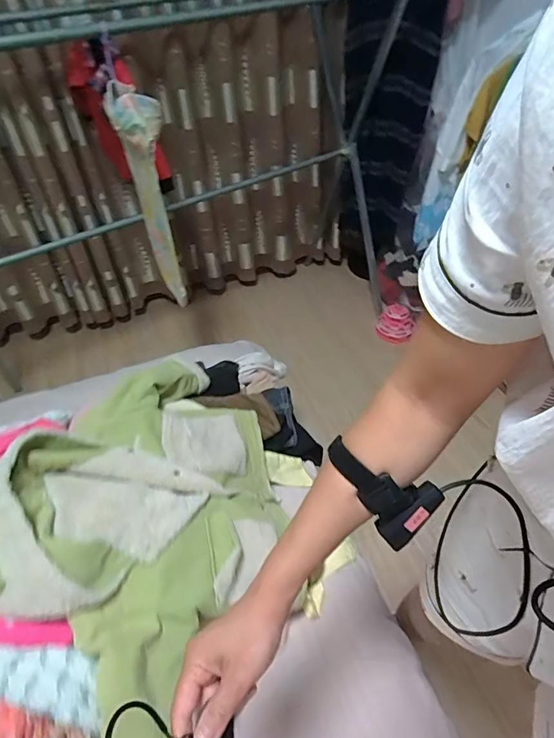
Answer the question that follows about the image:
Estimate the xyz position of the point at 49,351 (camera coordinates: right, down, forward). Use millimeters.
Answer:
(-1033, -81, 2015)

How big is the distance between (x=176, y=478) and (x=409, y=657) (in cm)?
48.0

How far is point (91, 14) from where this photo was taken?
124.3 cm

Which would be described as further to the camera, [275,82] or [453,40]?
[275,82]

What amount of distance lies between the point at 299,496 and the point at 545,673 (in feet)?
1.953

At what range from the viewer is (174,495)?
707mm

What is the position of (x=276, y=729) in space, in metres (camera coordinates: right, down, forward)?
(0.000, 0.523, 0.641)

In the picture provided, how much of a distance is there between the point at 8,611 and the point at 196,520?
25.4 cm

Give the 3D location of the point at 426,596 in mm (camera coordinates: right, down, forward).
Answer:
(222, 338, 660)

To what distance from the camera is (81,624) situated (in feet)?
1.791

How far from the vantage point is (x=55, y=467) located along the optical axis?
68.0 centimetres

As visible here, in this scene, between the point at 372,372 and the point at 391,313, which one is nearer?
the point at 391,313

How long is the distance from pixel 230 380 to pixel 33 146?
139.3 centimetres

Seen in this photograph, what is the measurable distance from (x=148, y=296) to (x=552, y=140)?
7.226 feet

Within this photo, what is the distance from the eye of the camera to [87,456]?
70.0cm

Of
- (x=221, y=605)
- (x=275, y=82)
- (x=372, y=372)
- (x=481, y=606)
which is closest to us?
(x=481, y=606)

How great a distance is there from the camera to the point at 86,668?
1.771 ft

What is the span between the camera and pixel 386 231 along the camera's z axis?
6.736 feet

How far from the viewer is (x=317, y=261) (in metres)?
2.494

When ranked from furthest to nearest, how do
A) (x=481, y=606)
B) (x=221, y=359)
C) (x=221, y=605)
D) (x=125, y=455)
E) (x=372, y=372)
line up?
(x=372, y=372) → (x=221, y=359) → (x=125, y=455) → (x=221, y=605) → (x=481, y=606)

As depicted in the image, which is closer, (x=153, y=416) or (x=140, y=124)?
(x=153, y=416)

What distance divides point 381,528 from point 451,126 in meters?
1.284

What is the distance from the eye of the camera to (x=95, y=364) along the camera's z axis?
2.128 meters
